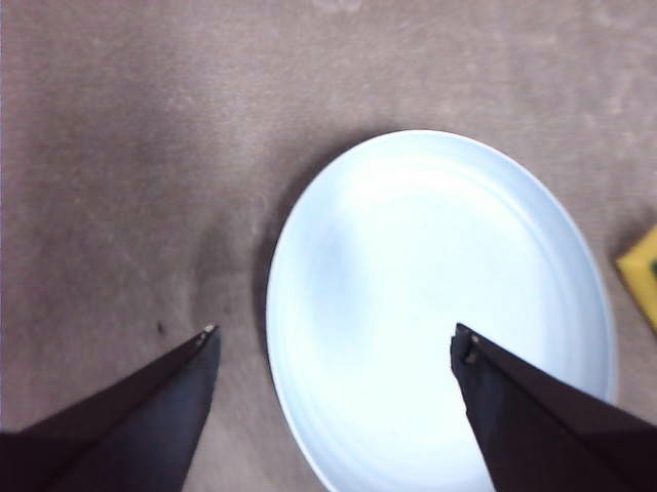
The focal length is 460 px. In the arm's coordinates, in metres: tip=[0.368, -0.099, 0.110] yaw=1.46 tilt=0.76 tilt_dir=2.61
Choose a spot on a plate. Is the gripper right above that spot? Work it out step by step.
Plate: pixel (423, 233)
Going straight down, the gripper lands at: (272, 361)
Gap right in the picture: about 0.085 m
Gap up in the picture: about 0.073 m
Picture right, in the arm's axes = (cos(yaw), sin(yaw)) = (cos(1.46), sin(1.46)) = (0.111, 0.994)
Picture up, in the arm's axes = (-sin(yaw), cos(yaw)) = (-0.994, 0.111)
Move = gap right * picture right + gap up * picture up = 0.085 * (0.111, 0.994) + 0.073 * (-0.994, 0.111) = (-0.063, 0.093) m
Goal = tip + move = (0.368, -0.099) + (-0.063, 0.093) = (0.305, -0.006) m
Length of the move = sqrt((-0.063)^2 + 0.093^2) = 0.112 m
Lined up (within 0.02 m)? 0.112 >= 0.02, so no
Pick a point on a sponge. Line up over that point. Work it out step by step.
Sponge: pixel (638, 265)
Going straight down, the gripper lands at: (272, 361)
Gap right in the picture: about 0.243 m
Gap up in the picture: about 0.066 m
Picture right, in the arm's axes = (cos(yaw), sin(yaw)) = (cos(1.46), sin(1.46)) = (0.111, 0.994)
Picture up, in the arm's axes = (-sin(yaw), cos(yaw)) = (-0.994, 0.111)
Move = gap right * picture right + gap up * picture up = 0.243 * (0.111, 0.994) + 0.066 * (-0.994, 0.111) = (-0.039, 0.249) m
Goal = tip + move = (0.368, -0.099) + (-0.039, 0.249) = (0.329, 0.150) m
Length of the move = sqrt((-0.039)^2 + 0.249^2) = 0.252 m
Lined up before moving (within 0.02 m)? 0.252 >= 0.02, so no
